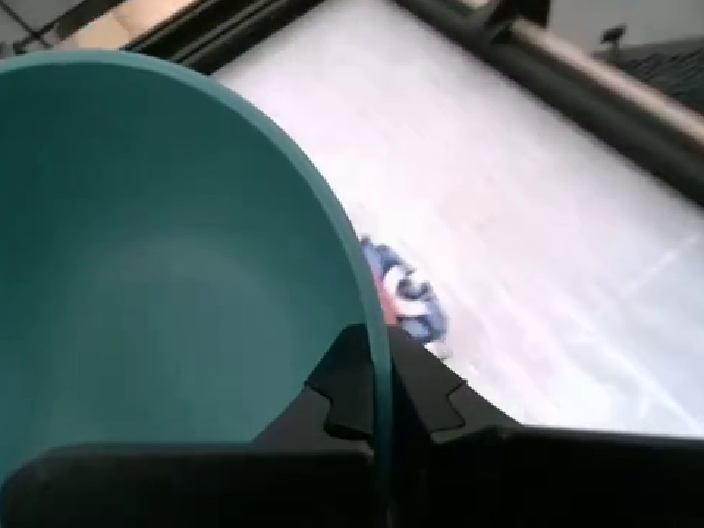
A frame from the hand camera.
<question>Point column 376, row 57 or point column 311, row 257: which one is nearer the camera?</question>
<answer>Between point column 376, row 57 and point column 311, row 257, the one that comes first in depth is point column 311, row 257.</answer>
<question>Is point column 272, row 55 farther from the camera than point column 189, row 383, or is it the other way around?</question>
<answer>Of point column 272, row 55 and point column 189, row 383, the one farther from the camera is point column 272, row 55.</answer>
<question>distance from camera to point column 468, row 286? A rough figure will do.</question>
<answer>The range from the camera to point column 468, row 286 is 26 cm.</answer>
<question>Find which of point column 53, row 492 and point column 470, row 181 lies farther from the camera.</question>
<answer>Looking at point column 53, row 492 and point column 470, row 181, the one further back is point column 470, row 181.</answer>
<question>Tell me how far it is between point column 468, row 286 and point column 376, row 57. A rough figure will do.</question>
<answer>As the crow flies, point column 468, row 286 to point column 376, row 57 is 20 cm.</answer>
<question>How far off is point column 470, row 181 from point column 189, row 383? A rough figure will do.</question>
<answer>The straight-line distance between point column 189, row 383 and point column 470, row 181 is 22 cm.</answer>
